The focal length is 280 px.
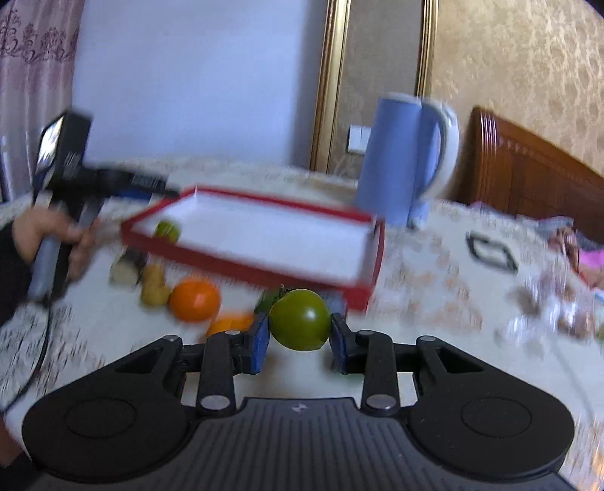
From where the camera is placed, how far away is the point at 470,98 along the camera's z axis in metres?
0.87

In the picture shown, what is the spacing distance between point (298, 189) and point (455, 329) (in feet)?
1.49

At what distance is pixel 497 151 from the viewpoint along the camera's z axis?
877 mm

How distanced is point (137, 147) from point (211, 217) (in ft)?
3.19

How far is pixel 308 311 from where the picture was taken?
129 mm

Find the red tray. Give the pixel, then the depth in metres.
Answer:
(245,270), 0.276 metres

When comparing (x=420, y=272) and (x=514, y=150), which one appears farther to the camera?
(x=514, y=150)

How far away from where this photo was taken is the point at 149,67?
905 millimetres

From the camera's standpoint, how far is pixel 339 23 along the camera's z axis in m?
0.74

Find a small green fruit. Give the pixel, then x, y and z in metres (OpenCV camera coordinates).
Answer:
(168, 231), at (-0.162, -0.025, 0.324)

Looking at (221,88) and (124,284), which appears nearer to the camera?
(124,284)

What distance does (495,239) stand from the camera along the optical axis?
1.636ft

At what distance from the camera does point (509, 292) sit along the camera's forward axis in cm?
32.0

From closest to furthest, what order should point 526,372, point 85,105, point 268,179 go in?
point 526,372 < point 268,179 < point 85,105

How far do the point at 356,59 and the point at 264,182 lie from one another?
2.068ft

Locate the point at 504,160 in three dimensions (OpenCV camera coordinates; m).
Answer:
(0.835, -0.372, 0.884)

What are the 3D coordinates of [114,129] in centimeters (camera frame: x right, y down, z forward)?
(-86.3, -57.6, 102.8)

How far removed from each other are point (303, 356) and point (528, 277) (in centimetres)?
42.1

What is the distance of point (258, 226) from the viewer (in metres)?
0.41

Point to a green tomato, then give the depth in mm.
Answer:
(300, 319), 127 mm
